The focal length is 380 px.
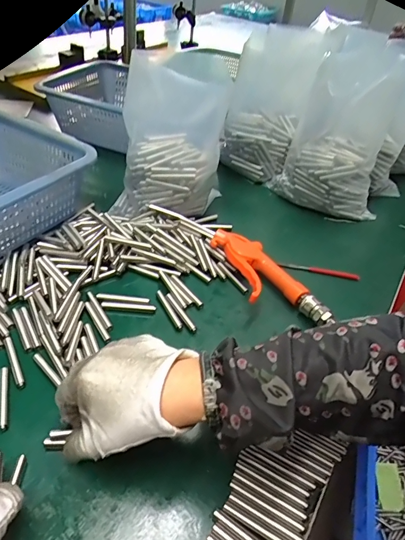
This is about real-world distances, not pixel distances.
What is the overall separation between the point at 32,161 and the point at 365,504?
984 millimetres

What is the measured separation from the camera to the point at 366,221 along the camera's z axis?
62.1 cm

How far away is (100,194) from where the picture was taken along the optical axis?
2.715 ft

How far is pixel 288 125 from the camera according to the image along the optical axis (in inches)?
25.82

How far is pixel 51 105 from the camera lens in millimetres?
698

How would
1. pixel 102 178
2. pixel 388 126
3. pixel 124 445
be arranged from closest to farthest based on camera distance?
1. pixel 124 445
2. pixel 388 126
3. pixel 102 178

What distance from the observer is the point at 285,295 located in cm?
45.0

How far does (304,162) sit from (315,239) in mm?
119

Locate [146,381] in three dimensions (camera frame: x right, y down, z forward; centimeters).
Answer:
(-3.6, 7.3, 25.1)

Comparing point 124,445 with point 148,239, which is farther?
point 148,239

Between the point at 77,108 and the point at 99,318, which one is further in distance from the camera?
the point at 77,108

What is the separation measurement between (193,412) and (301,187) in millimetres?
447

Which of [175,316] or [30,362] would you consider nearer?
[30,362]

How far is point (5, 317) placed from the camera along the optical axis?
0.395 meters

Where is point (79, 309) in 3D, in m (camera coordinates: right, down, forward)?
(-0.129, 0.042, 0.404)

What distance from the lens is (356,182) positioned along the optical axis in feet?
1.906

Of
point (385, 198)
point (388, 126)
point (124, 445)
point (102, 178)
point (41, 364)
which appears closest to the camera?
point (124, 445)

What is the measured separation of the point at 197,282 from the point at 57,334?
172mm

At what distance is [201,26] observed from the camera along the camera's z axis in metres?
1.828

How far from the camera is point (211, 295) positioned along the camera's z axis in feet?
1.497

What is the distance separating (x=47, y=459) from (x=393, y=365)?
0.260 m

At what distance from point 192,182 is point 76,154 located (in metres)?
0.158

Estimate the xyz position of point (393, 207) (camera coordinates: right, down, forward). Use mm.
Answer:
(322, -106, 649)
